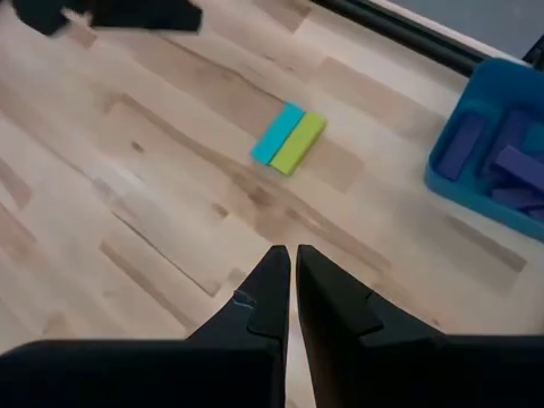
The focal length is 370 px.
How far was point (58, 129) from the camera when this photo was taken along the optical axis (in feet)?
1.624

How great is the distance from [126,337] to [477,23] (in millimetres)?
1459

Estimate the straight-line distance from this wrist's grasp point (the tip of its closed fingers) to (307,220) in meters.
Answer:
0.298

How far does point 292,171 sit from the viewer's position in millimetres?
413

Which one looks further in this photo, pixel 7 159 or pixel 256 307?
pixel 7 159

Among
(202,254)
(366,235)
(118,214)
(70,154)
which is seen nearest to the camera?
(366,235)

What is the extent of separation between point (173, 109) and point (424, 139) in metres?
0.301

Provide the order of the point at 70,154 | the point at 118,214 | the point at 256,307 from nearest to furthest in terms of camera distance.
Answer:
the point at 256,307 → the point at 118,214 → the point at 70,154

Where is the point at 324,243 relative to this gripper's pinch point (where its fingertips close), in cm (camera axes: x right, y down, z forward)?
(4.8, 2.4, 28.7)

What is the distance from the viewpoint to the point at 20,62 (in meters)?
0.534

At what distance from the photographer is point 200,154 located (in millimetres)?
446

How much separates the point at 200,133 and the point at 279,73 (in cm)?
12.2

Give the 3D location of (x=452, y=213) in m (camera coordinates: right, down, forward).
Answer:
(0.184, 0.010, 0.378)

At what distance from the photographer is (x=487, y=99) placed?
15.07 inches

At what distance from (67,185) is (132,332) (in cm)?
21.0

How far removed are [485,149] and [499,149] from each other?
0.015 meters

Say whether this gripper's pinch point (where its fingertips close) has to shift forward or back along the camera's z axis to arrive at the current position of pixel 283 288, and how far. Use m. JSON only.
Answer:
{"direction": "back", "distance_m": 0.032}

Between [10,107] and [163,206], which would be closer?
[163,206]

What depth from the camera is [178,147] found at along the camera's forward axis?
0.454 meters

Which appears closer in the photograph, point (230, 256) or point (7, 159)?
point (230, 256)

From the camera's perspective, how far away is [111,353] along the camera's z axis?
34 mm

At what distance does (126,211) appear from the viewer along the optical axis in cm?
45.0

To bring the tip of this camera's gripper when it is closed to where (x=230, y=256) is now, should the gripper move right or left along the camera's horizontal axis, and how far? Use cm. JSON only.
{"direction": "left", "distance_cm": 5.5}

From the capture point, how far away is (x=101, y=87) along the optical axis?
49.6cm

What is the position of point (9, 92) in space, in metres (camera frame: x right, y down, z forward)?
(-0.386, -0.164, 0.526)

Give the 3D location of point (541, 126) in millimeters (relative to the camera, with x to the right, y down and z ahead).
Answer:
(273, -79, 376)

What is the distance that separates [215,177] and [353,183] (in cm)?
15.8
